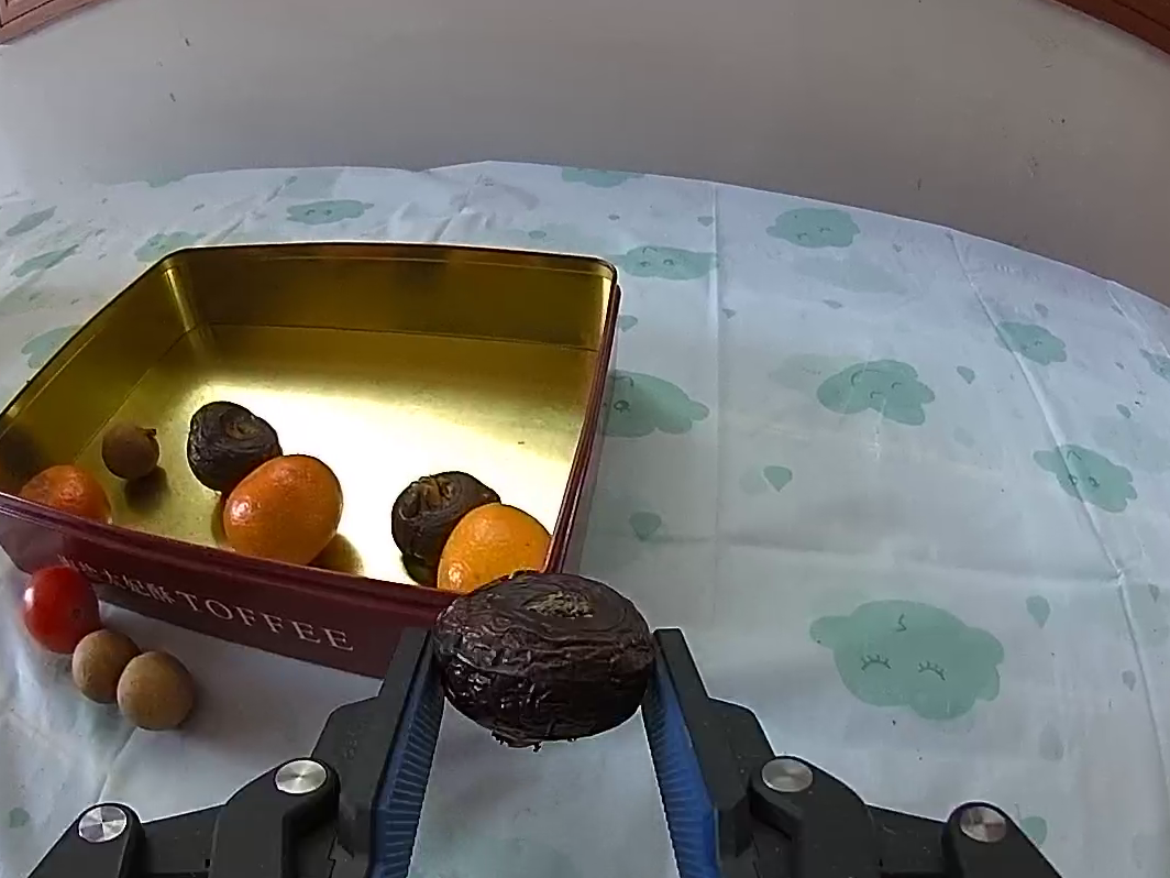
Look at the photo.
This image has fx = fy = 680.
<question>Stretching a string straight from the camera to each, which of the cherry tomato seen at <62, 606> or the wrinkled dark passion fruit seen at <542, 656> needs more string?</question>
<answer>the cherry tomato</answer>
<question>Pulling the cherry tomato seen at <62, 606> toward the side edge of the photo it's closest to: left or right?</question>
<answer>left</answer>
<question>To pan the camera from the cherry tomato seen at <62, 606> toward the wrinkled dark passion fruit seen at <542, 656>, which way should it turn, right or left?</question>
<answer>right</answer>
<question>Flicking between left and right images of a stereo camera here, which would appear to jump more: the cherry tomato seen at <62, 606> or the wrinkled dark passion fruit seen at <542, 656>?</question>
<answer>the wrinkled dark passion fruit</answer>
